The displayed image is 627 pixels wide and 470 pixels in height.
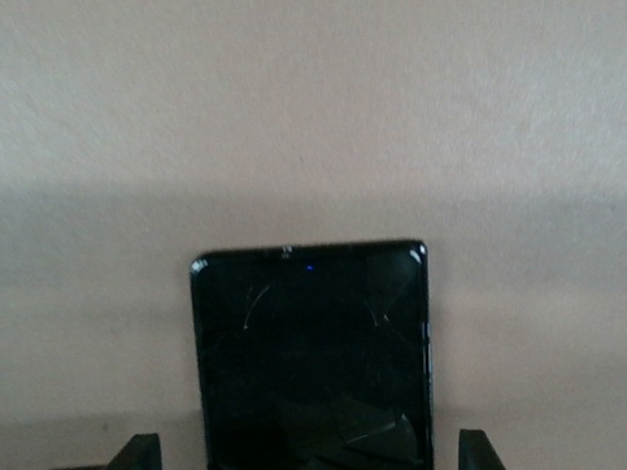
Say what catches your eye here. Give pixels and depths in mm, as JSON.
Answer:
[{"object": "longer black phone", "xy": [313, 394], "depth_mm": 153}]

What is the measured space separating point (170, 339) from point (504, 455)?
118mm

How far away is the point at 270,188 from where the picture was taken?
0.156m

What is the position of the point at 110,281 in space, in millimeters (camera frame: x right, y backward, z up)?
(-63, -159, -14)

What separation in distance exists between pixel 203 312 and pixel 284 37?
0.280 feet

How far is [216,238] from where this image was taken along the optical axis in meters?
0.158

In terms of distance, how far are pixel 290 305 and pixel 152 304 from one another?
4.4 centimetres

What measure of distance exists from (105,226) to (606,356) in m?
0.167

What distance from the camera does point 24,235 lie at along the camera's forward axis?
158 millimetres

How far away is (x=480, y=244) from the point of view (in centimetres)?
15.7

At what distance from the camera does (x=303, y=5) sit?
15.0cm

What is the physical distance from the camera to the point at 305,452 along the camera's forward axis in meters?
0.155

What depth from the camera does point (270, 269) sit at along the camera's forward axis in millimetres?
151

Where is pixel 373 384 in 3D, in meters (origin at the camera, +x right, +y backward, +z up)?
(0.018, -0.152, -0.046)

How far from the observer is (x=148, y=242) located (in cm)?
15.8
